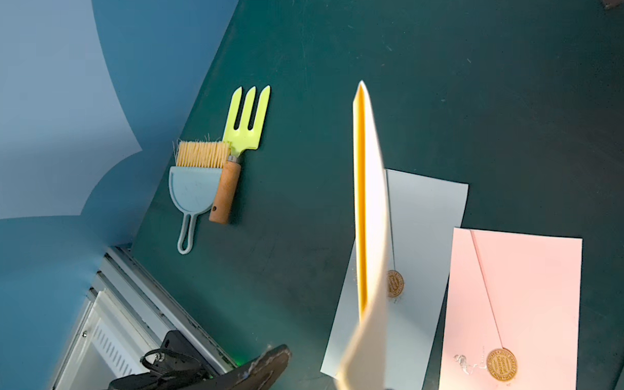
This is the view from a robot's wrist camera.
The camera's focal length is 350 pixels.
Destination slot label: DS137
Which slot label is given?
Slot DS137
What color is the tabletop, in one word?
Green
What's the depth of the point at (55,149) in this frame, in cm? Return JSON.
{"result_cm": 55.6}
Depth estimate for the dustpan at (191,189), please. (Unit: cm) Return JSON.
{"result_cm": 55.2}
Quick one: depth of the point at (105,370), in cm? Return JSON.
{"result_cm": 58.4}
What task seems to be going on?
The robot seems to be handling or sorting envelopes.
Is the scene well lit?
Yes, the scene is lit well enough to see the objects clearly.
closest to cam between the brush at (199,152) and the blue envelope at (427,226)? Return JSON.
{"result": "blue envelope"}
